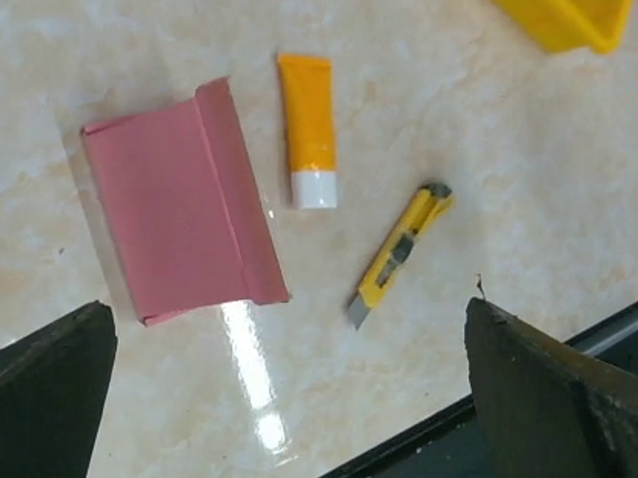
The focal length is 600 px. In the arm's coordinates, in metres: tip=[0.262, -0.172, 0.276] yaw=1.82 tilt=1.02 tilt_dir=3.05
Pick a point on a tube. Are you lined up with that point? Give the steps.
Tube: pixel (308, 92)
Where the gripper would land if lowered straight down: (95, 292)
Offset right in the picture ≈ 0.150 m
Offset up in the picture ≈ 0.147 m
Picture right, in the arm's axes = (cos(yaw), sin(yaw)) = (cos(1.82), sin(1.82)) = (-0.247, 0.969)
Picture up, in the arm's axes = (-sin(yaw), cos(yaw)) = (-0.969, -0.247)
Move = offset right * picture right + offset up * picture up = 0.150 * (-0.247, 0.969) + 0.147 * (-0.969, -0.247) = (-0.179, 0.109) m
Target = tip + move = (0.262, -0.172) + (-0.179, 0.109) = (0.083, -0.063) m
Length of the move = sqrt((-0.179)^2 + 0.109^2) = 0.210 m
Lined up (within 0.02 m)? 0.210 >= 0.02, so no
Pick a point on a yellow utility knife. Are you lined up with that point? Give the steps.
Yellow utility knife: pixel (434, 199)
Where the gripper would land if lowered straight down: (95, 292)
Offset right in the picture ≈ 0.275 m
Offset up in the picture ≈ 0.075 m
Picture right, in the arm's axes = (cos(yaw), sin(yaw)) = (cos(1.82), sin(1.82)) = (-0.247, 0.969)
Picture up, in the arm's axes = (-sin(yaw), cos(yaw)) = (-0.969, -0.247)
Move = offset right * picture right + offset up * picture up = 0.275 * (-0.247, 0.969) + 0.075 * (-0.969, -0.247) = (-0.141, 0.248) m
Target = tip + move = (0.262, -0.172) + (-0.141, 0.248) = (0.121, 0.076) m
Length of the move = sqrt((-0.141)^2 + 0.248^2) = 0.285 m
Lined up (within 0.02 m)? 0.285 >= 0.02, so no
